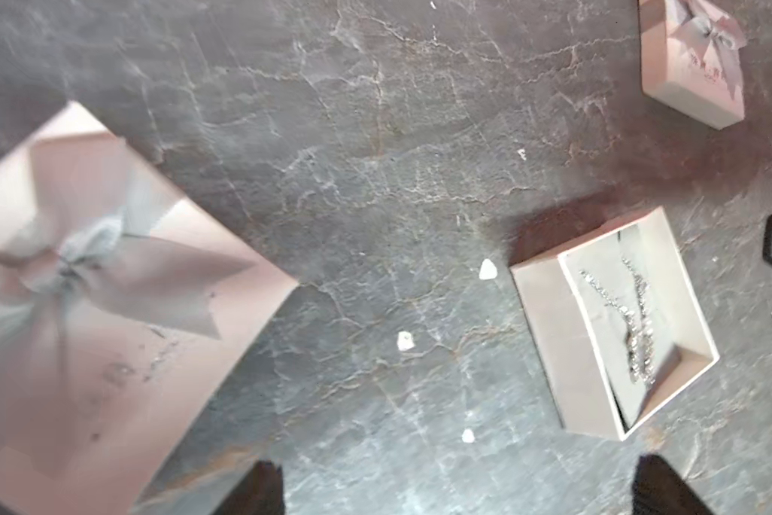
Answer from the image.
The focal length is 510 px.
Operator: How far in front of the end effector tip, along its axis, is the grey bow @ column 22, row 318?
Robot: 2.7 cm
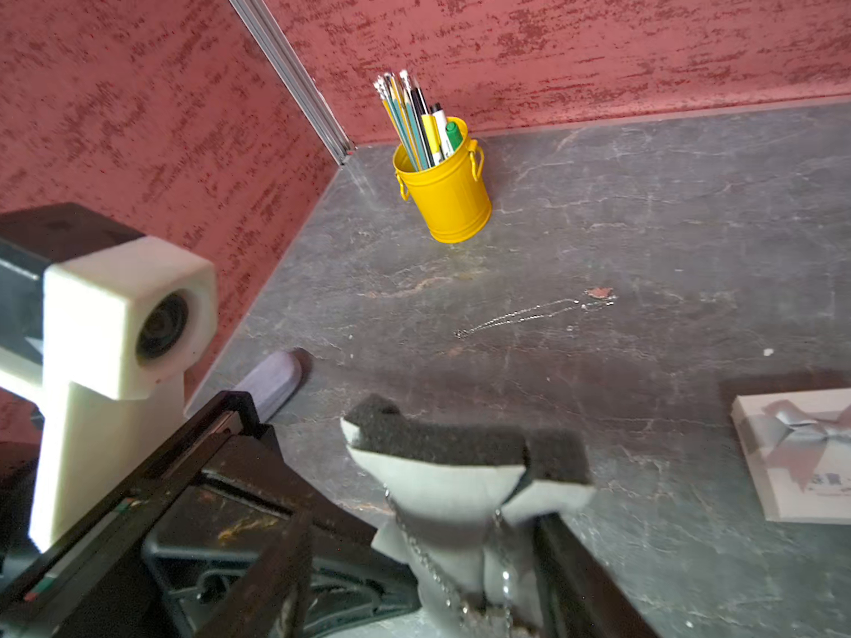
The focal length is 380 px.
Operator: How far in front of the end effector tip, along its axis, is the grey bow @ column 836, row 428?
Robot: 12.2 cm
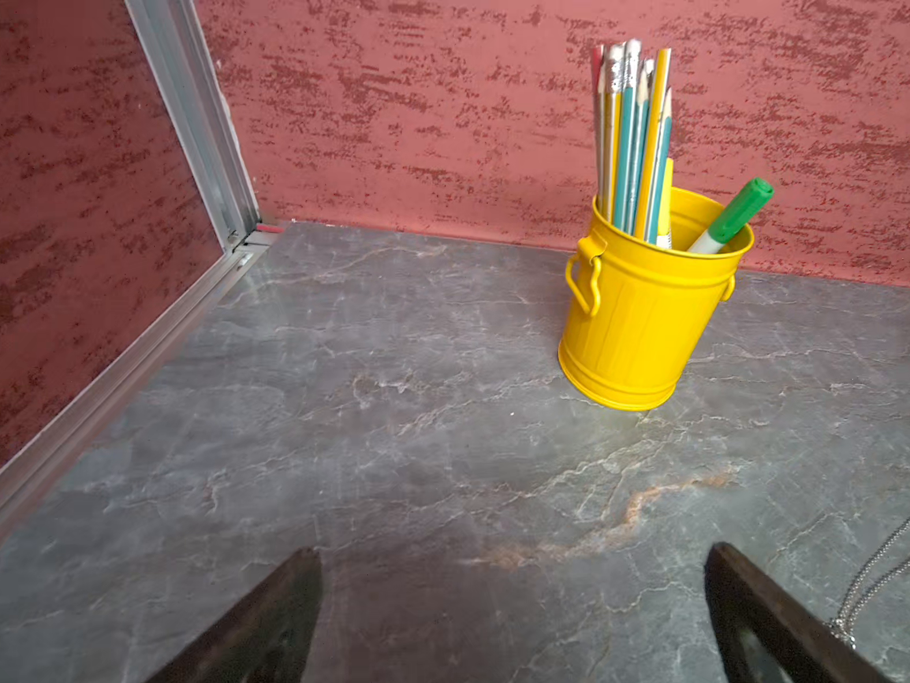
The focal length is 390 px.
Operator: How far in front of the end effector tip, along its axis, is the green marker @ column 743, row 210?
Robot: 16.6 cm
